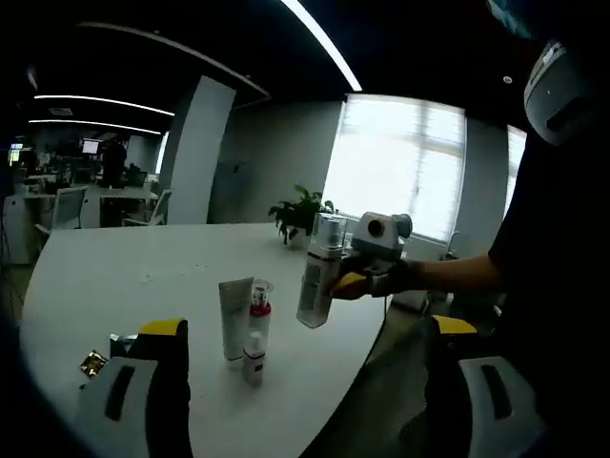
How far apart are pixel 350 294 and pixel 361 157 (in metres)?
2.62

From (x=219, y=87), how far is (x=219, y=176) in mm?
1966

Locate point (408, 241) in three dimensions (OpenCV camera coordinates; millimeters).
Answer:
(1192, 156, 2208)

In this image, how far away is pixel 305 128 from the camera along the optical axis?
2.89m

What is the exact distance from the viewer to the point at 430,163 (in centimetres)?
206.4

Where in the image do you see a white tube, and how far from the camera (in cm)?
(235, 317), 26.4 cm

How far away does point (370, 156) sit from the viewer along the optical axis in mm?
2455

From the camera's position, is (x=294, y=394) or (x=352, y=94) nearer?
(x=294, y=394)

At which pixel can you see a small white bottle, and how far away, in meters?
(254, 358), 0.242 meters

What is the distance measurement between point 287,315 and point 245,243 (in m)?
0.61

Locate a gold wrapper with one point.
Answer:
(92, 363)

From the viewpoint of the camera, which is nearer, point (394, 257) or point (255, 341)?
point (255, 341)

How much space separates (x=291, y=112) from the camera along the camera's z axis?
9.898 ft

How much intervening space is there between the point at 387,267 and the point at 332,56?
89.09 inches

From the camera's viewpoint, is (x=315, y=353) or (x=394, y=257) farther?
(x=315, y=353)

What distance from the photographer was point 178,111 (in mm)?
2353

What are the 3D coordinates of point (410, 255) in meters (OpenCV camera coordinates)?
(1.218, 0.317, 2.194)

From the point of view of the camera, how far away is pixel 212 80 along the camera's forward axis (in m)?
2.19

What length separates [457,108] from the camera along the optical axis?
5.585ft

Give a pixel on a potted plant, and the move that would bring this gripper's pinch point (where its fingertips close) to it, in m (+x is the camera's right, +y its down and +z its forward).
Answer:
[300,214], offset (-0.043, -0.131, 0.991)

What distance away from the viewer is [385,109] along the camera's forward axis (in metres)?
2.29

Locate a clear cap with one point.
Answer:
(259, 301)
